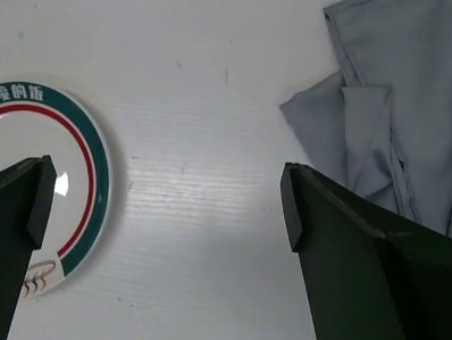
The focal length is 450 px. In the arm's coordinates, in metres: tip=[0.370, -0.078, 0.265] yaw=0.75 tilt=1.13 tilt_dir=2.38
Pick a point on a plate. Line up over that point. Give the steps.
Plate: at (7, 123)
Spot straight below the gripper: (215, 208)
Gap right in the picture ~ -0.205 m
Gap up in the picture ~ 0.082 m
Picture right, in the arm's axes = (cos(yaw), sin(yaw)) = (cos(0.75), sin(0.75)) = (0.732, 0.682)
Picture up, in the arm's axes = (-sin(yaw), cos(yaw)) = (-0.682, 0.732)
Move = gap right * picture right + gap up * picture up = -0.205 * (0.732, 0.682) + 0.082 * (-0.682, 0.732) = (-0.206, -0.080) m
New position = tip + move = (0.370, -0.078) + (-0.206, -0.080) = (0.164, -0.158) m
Length of the move = sqrt((-0.206)**2 + (-0.080)**2) = 0.221 m
Lined up already (within 0.02 m)? 0.221 >= 0.02, so no
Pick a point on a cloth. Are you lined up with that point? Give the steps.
Cloth: at (426, 123)
Spot straight below the gripper: (215, 208)
Gap right in the picture ~ 0.178 m
Gap up in the picture ~ 0.068 m
Picture right, in the arm's axes = (cos(yaw), sin(yaw)) = (cos(0.75), sin(0.75)) = (0.732, 0.682)
Picture up, in the arm's axes = (-sin(yaw), cos(yaw)) = (-0.682, 0.732)
Move = gap right * picture right + gap up * picture up = 0.178 * (0.732, 0.682) + 0.068 * (-0.682, 0.732) = (0.084, 0.171) m
New position = tip + move = (0.370, -0.078) + (0.084, 0.171) = (0.454, 0.093) m
Length of the move = sqrt(0.084**2 + 0.171**2) = 0.191 m
Lined up (within 0.02 m)? 0.191 >= 0.02, so no
